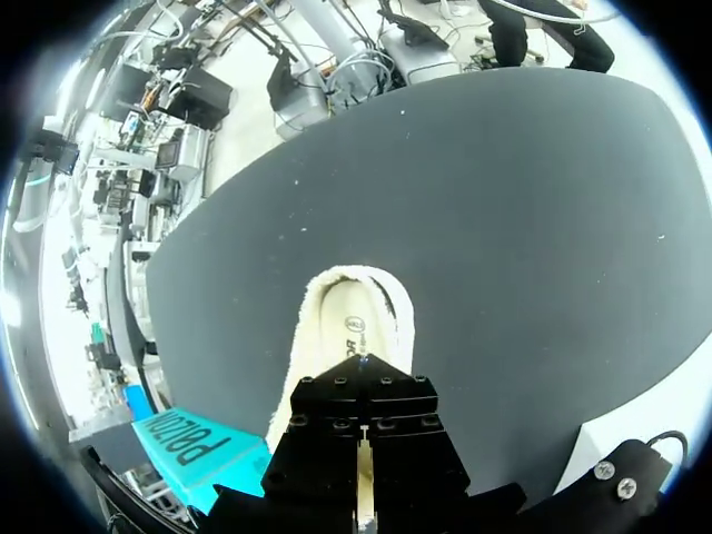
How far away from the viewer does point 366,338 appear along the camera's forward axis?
16.3 centimetres

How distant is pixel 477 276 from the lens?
161 millimetres

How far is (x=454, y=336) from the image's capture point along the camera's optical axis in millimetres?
168

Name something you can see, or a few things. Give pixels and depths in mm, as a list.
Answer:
- insole (354,327): 166 mm

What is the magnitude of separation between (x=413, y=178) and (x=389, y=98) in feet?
0.31

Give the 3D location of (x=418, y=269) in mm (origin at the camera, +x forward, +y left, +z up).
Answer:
(178, -43, 3)

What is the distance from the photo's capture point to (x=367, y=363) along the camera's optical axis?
101 millimetres

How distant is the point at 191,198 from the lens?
4.632ft

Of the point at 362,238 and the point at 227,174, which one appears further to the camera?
the point at 227,174

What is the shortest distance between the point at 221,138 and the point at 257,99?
0.43 m

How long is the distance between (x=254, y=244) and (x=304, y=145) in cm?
12.2

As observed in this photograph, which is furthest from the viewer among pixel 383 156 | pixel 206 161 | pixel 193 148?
pixel 206 161

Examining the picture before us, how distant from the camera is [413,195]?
177 mm

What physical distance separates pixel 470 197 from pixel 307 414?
17.4 centimetres

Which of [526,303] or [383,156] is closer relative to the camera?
[526,303]

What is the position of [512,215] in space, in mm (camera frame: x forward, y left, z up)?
(149, -114, 44)

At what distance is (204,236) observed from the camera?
28.7 cm

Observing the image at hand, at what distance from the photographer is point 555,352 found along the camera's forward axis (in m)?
0.14
